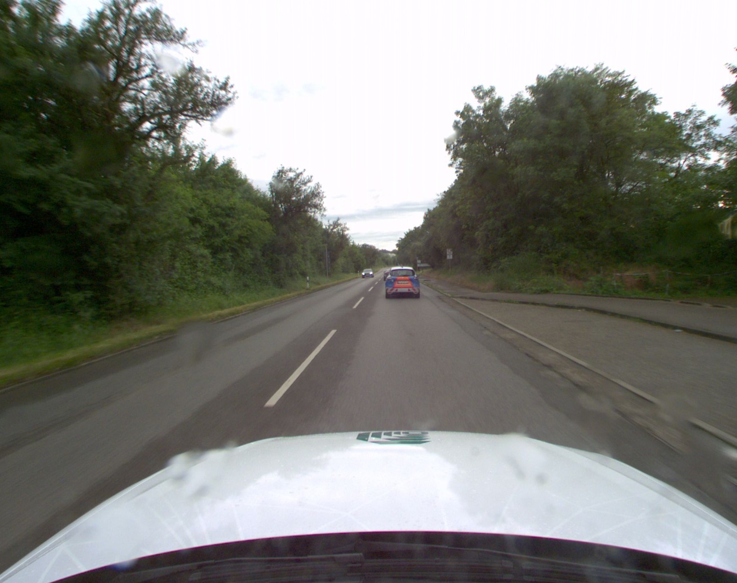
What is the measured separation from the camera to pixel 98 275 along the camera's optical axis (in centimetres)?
1377

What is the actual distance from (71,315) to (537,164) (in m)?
20.3

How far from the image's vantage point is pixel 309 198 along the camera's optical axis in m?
32.8

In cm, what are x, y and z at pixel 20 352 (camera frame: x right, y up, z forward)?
(-734, -125, 970)

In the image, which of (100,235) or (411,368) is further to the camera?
(100,235)

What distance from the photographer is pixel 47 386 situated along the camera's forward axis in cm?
694

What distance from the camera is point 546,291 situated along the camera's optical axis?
18.4m

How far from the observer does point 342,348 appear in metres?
8.44

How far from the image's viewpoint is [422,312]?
47.9ft

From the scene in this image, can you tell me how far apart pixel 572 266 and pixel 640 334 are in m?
13.2

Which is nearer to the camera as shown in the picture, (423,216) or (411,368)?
(411,368)

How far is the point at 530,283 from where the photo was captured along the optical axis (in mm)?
19736

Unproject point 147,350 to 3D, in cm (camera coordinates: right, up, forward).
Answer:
(-475, -123, 980)

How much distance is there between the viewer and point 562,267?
2139cm

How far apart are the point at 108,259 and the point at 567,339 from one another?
12499mm

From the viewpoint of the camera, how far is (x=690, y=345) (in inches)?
289

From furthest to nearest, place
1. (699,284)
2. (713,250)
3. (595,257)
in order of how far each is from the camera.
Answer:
(713,250), (595,257), (699,284)

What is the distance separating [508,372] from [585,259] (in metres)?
17.5

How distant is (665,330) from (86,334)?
13.7 metres

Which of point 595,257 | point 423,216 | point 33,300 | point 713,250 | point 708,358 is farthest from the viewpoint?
point 423,216

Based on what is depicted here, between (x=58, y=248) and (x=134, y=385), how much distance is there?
25.3ft

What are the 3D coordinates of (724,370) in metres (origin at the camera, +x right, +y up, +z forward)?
(4.77, -1.04, 5.74)

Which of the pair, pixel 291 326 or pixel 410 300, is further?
pixel 410 300
